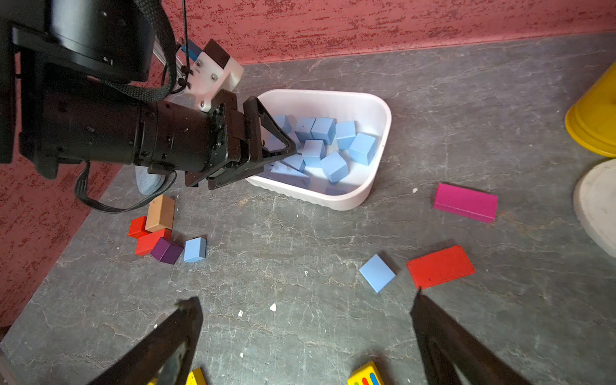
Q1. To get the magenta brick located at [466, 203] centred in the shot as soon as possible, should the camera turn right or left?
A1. right

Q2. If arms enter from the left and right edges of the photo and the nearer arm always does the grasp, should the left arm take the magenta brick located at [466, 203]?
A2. no

